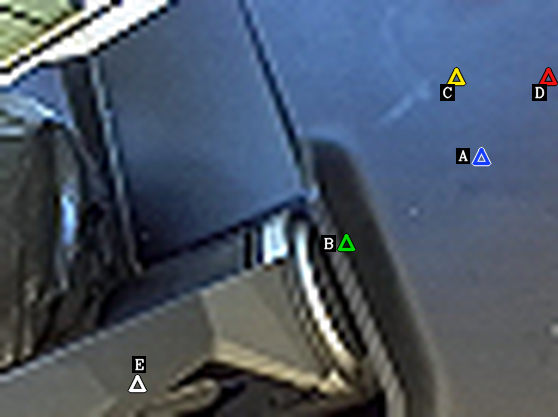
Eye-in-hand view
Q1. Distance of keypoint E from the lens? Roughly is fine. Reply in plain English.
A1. That's 209 mm.

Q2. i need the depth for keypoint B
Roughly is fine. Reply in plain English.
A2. I'd estimate 398 mm.

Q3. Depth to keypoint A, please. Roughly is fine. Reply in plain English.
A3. The depth is 384 mm.

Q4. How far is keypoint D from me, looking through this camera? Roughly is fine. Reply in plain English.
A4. Close to 374 mm.

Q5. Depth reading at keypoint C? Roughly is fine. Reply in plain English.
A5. About 398 mm.

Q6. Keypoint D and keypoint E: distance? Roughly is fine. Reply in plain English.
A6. Roughly 324 mm in a straight line.

